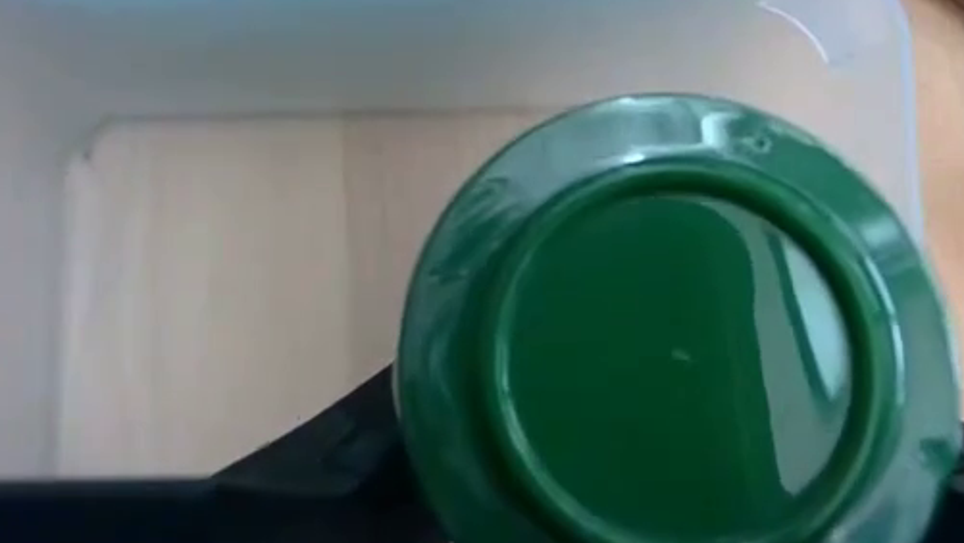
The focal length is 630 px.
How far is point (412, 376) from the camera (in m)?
0.060
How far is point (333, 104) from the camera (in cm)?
16.1
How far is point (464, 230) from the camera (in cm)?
6.4
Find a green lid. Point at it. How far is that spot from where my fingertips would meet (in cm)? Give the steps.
Where the fingertips would meet: at (606, 346), depth ≈ 10.9 cm
Green lid: at (672, 328), depth ≈ 5.8 cm
Forward = object depth - fingertip depth = 5.8 - 10.9 = -5.1 cm
Right of the fingertips ≈ 0.1 cm
Down from the fingertips ≈ -1.0 cm
Distance = √(forward² + right² + down²) = √((-5.1)² + 0.1² + (-1.0)²) = 5.2 cm
